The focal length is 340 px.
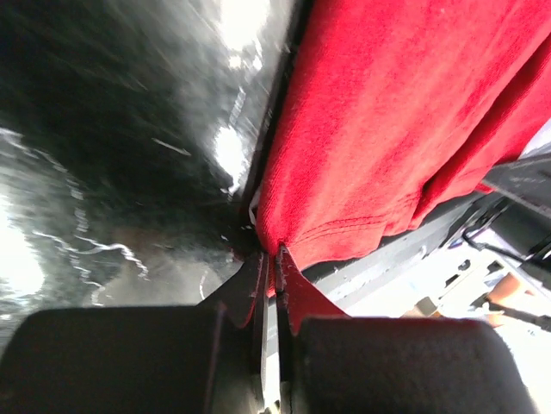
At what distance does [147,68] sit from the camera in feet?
0.218

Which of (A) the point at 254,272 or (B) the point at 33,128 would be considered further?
(A) the point at 254,272

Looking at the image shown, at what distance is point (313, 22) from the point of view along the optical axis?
0.079 metres

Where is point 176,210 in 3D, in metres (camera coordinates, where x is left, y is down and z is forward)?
(0.030, 0.000, 0.102)

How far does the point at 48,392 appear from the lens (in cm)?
2.9

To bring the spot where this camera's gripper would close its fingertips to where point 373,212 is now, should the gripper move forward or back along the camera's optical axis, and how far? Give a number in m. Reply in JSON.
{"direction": "forward", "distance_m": 0.037}

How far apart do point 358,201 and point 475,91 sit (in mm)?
74

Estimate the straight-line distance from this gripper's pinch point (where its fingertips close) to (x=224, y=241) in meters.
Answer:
0.027

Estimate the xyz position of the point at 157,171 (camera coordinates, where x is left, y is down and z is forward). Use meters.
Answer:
(0.031, -0.010, 0.087)

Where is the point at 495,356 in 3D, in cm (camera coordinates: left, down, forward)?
(-2.1, 1.4, 3.1)

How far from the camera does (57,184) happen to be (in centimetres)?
7.3

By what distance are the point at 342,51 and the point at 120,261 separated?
9.0 centimetres

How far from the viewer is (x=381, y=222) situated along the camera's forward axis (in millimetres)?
200

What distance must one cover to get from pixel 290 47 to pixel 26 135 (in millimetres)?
60

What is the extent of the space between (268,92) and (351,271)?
0.203m

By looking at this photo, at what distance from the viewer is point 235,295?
0.087 metres

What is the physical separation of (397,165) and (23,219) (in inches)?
5.74

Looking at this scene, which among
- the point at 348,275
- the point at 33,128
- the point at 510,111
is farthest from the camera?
the point at 348,275

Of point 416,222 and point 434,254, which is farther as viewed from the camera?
point 434,254

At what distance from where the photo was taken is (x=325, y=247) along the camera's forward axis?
18.3cm

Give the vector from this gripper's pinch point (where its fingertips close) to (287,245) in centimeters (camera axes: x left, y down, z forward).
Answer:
(-0.7, -0.4, -0.5)

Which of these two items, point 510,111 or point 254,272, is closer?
point 254,272

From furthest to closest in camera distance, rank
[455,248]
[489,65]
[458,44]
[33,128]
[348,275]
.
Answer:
[455,248] → [348,275] → [489,65] → [458,44] → [33,128]

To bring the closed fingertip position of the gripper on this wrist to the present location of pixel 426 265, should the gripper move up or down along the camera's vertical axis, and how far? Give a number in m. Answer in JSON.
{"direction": "down", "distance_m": 0.055}

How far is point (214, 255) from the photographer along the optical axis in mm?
134

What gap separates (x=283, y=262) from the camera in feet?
0.386

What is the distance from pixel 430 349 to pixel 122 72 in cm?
6.8
